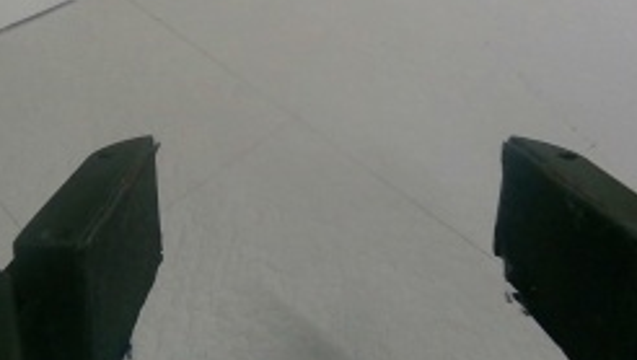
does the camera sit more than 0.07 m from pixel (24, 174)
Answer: yes
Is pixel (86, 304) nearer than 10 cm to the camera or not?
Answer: yes
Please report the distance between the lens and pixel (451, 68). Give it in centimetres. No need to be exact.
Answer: 23 cm
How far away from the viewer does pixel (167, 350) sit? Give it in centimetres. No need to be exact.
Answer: 14 cm
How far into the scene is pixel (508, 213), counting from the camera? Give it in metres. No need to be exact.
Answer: 0.10 m
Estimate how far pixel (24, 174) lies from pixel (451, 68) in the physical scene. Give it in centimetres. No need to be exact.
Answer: 16 cm
